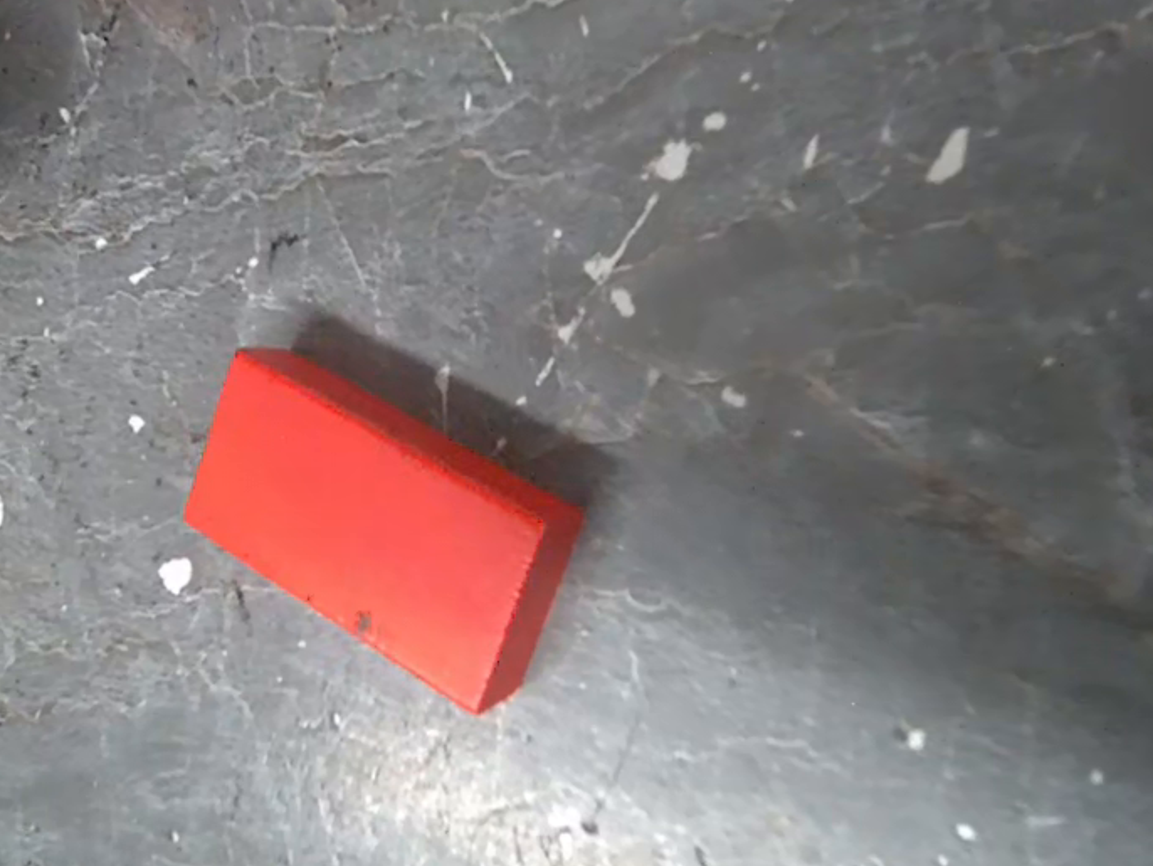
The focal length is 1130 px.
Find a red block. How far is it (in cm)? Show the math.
Position in the image: (382, 522)
Edge pixels: (209, 436), (545, 622)
Apparent size = √((545 − 209)² + (622 − 436)²) = 384 px
Real size ≈ 6.2 cm
Distance from the camera = focal length × real size / apparent size = 1130 × 6.2 / 384 = 18.2 cm
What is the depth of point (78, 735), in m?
0.221
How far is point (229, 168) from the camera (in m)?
0.202
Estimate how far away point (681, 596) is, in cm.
16.5
